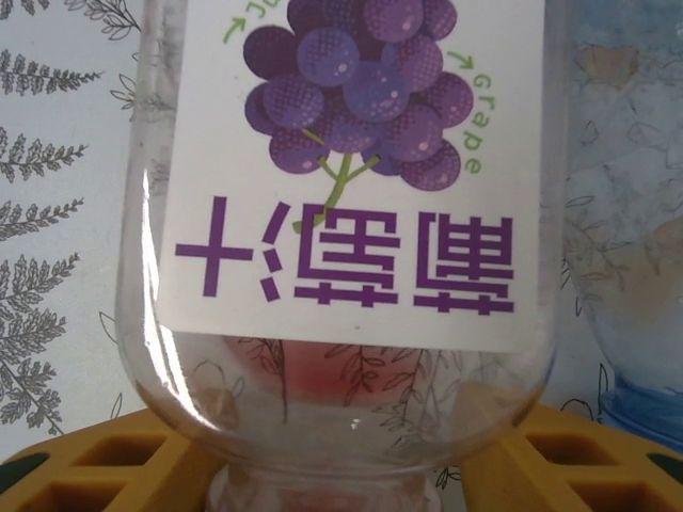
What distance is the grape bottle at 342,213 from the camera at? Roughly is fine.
58 mm.

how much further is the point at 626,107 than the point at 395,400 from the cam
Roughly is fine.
43 mm.

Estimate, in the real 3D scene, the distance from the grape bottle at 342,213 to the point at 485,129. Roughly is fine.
24 mm.

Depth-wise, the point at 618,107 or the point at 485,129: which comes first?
The point at 485,129.

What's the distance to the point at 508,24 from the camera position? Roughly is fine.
61 mm.

